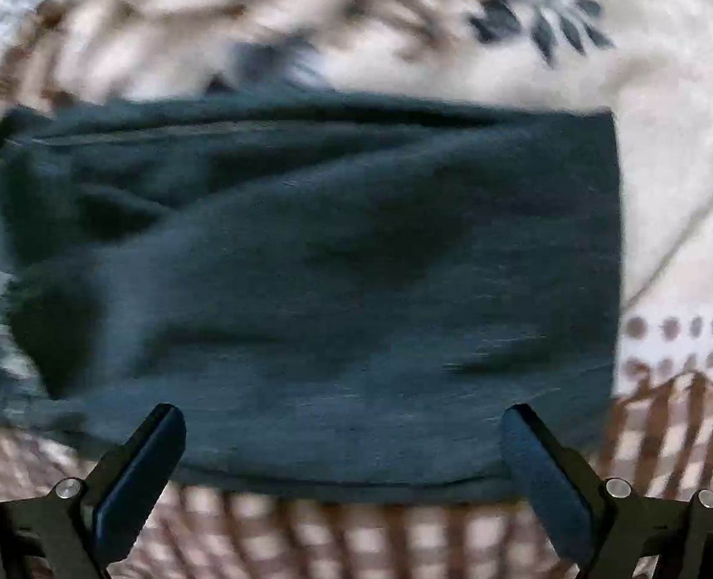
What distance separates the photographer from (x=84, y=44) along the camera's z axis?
121 mm

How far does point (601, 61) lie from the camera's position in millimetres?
108

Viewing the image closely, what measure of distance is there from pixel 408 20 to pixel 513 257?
9.7 cm

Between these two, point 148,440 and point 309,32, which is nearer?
point 148,440

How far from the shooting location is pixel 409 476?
0.144m

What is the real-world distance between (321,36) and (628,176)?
13.0 centimetres

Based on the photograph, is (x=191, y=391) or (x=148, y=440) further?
(x=191, y=391)

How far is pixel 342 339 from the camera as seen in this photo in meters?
0.136

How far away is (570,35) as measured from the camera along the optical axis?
0.107 meters

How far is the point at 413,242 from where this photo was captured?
0.415 feet

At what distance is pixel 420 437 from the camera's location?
141 mm

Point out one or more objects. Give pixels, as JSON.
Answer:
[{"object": "flowered cloth", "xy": [682, 190]}, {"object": "dark green pants", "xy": [284, 281]}]

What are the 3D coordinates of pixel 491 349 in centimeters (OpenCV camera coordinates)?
(5.0, 2.2, 13.4)

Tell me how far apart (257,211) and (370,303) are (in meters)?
0.051

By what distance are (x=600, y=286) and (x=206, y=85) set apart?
0.566ft

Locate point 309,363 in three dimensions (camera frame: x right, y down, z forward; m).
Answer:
(-0.018, 0.028, 0.140)

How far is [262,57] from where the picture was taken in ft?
0.397
